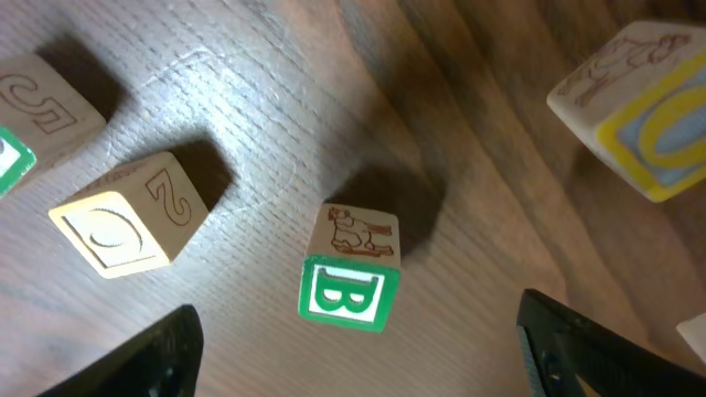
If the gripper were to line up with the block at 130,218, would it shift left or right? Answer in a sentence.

Relative to the gripper, the block at 130,218 is on the left.

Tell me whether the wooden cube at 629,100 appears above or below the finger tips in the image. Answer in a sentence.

In the image, the wooden cube at 629,100 is above the finger tips.

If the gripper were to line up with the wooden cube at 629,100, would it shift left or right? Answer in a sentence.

Relative to the gripper, the wooden cube at 629,100 is on the right.

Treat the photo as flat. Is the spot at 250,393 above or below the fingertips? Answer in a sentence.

The spot at 250,393 appears below the fingertips in the photo.

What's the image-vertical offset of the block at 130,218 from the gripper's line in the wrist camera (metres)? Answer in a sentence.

In the end effector frame, the vertical misalignment between the approach axis and the block at 130,218 is 0.019m up.

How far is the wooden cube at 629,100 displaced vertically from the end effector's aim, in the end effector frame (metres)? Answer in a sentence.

In end-effector coordinates, the vertical delta from the gripper's pointing axis to the wooden cube at 629,100 is 0.058m up.

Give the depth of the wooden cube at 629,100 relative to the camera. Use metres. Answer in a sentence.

The distance from the camera to the wooden cube at 629,100 is 0.078m.

